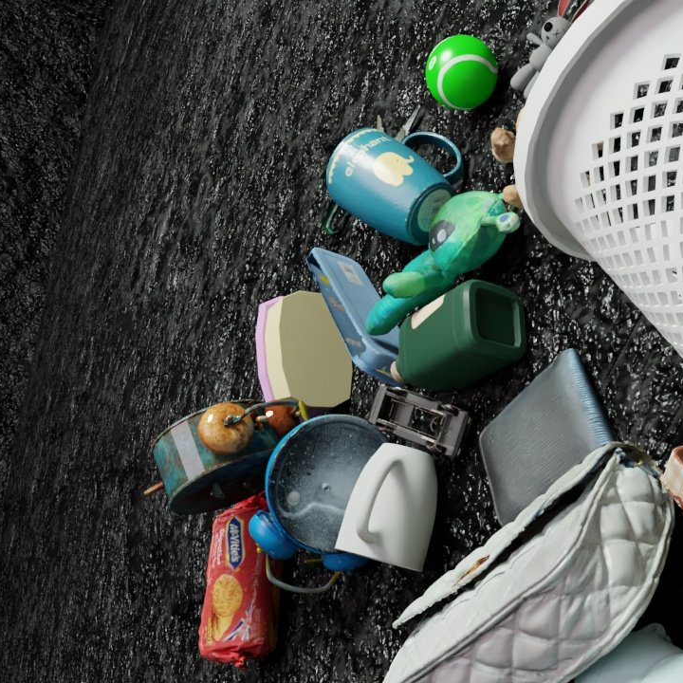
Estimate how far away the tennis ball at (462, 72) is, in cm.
78.8
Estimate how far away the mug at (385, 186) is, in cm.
80.4
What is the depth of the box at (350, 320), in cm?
84.1
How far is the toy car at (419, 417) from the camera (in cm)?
71.6
